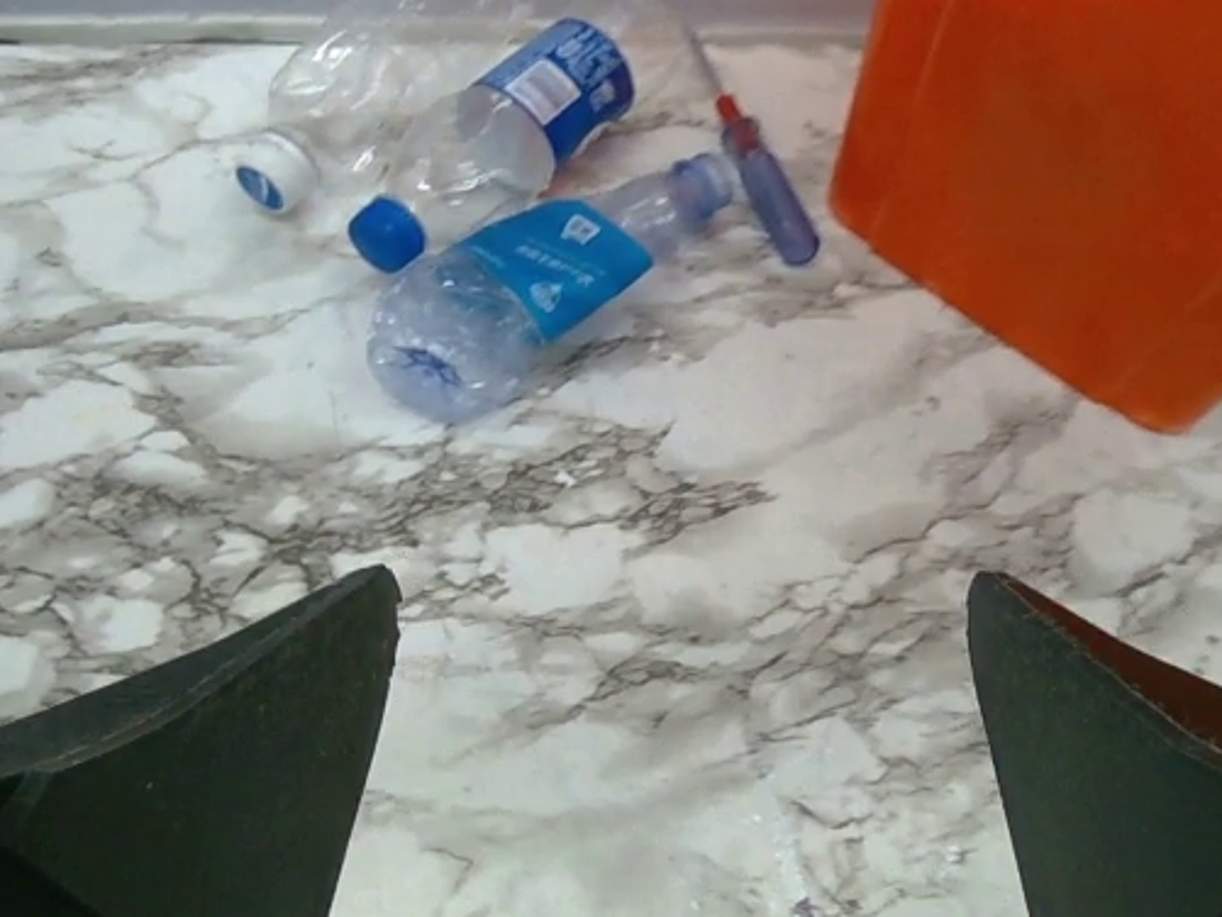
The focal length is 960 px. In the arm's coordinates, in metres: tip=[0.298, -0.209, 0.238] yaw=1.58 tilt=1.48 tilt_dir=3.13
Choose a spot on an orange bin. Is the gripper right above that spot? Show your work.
Orange bin: pixel (1159, 106)
Spot straight below the gripper: (590, 888)
Gap right in the picture ≈ 0.192 m
Gap up in the picture ≈ 0.261 m
Picture right, in the arm's axes = (cos(yaw), sin(yaw)) = (cos(1.58), sin(1.58)) = (-0.009, 1.000)
Picture up, in the arm's axes = (-sin(yaw), cos(yaw)) = (-1.000, -0.009)
Move = gap right × picture right + gap up × picture up = 0.192 × (-0.009, 1.000) + 0.261 × (-1.000, -0.009) = (-0.263, 0.190) m
Goal = tip + move = (0.298, -0.209) + (-0.263, 0.190) = (0.035, -0.019) m
Distance to move = √((-0.263)² + 0.190²) = 0.324 m
Lined up (within 0.02 m)? 0.324 ≥ 0.02, so no
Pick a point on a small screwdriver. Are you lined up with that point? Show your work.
Small screwdriver: pixel (762, 174)
Spot straight below the gripper: (590, 888)
Gap right in the picture ≈ 0.063 m
Gap up in the picture ≈ 0.356 m
Picture right, in the arm's axes = (cos(yaw), sin(yaw)) = (cos(1.58), sin(1.58)) = (-0.009, 1.000)
Picture up, in the arm's axes = (-sin(yaw), cos(yaw)) = (-1.000, -0.009)
Move = gap right × picture right + gap up × picture up = 0.063 × (-0.009, 1.000) + 0.356 × (-1.000, -0.009) = (-0.357, 0.060) m
Goal = tip + move = (0.298, -0.209) + (-0.357, 0.060) = (-0.059, -0.149) m
Distance to move = √((-0.357)² + 0.060²) = 0.362 m
Lined up (within 0.02 m)? 0.362 ≥ 0.02, so no
